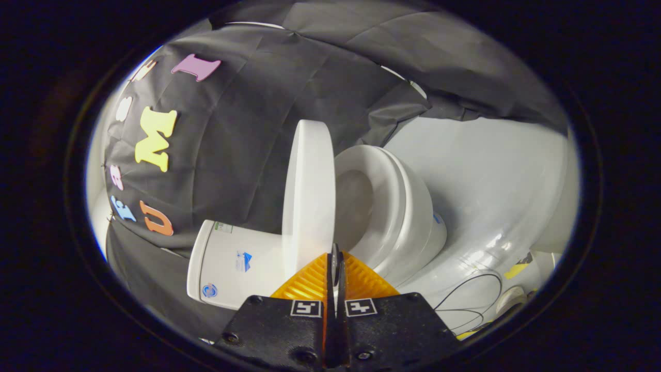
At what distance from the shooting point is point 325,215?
13.1cm

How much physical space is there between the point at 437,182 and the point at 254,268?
749 millimetres

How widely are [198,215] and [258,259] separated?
800mm

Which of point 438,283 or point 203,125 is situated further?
point 203,125

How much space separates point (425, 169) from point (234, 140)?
97.2 centimetres

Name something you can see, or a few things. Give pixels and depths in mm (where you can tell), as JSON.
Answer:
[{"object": "pale glossy floor", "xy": [490, 170]}, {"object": "white seat", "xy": [385, 181]}, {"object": "white tank", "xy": [232, 263], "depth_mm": 378}, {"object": "bowl", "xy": [420, 221]}, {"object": "white toilet lid", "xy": [308, 190]}, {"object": "black cloth wall", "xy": [243, 129], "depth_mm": 742}]

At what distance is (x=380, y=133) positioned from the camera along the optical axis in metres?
0.948

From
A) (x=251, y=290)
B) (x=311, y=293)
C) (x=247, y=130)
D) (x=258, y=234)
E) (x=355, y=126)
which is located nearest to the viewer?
(x=311, y=293)

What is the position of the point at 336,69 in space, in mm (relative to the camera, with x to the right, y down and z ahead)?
(9, -717, 651)

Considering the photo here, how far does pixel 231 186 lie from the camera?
0.869m

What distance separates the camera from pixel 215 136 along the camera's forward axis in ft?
2.240

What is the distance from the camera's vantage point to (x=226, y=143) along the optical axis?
0.735 m

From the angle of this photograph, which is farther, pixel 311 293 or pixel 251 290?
pixel 251 290

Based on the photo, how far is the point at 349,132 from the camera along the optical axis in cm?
96.4

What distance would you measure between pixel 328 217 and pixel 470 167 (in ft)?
1.998

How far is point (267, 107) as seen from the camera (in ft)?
2.401

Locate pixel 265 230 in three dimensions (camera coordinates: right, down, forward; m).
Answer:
(-0.531, 0.362, 1.148)

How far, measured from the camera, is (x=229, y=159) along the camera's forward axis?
78.8cm
